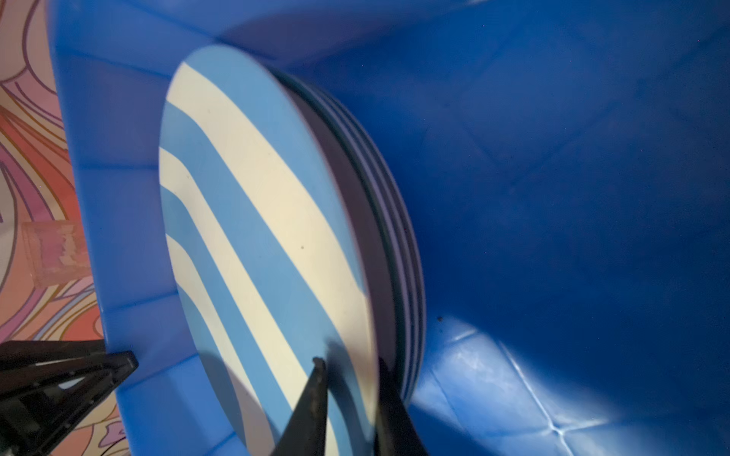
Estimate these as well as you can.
Question: The blue-white striped plate at (262, 244), left of the hand or right of it?
Answer: left

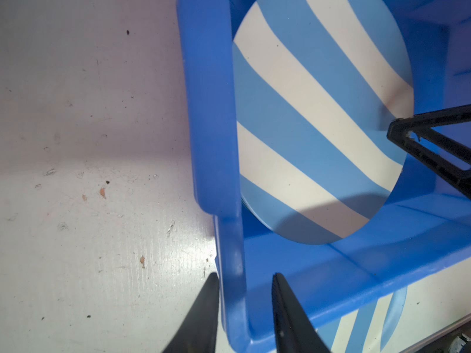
Question: The blue-white striped plate at (323, 88), left of the hand or right of it?
Answer: right

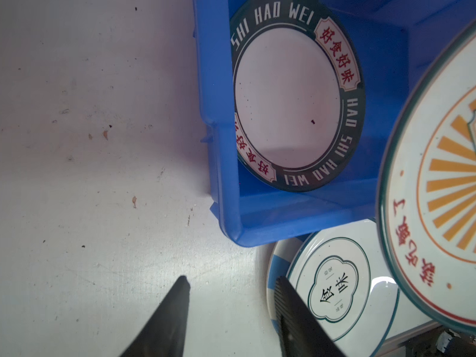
Question: The plastic bin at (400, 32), left of the hand or right of it?
Answer: right

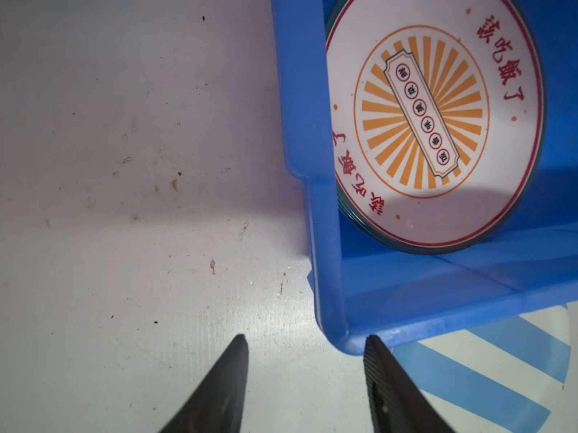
Question: The plastic bin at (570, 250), left of the hand or right of it?
Answer: right

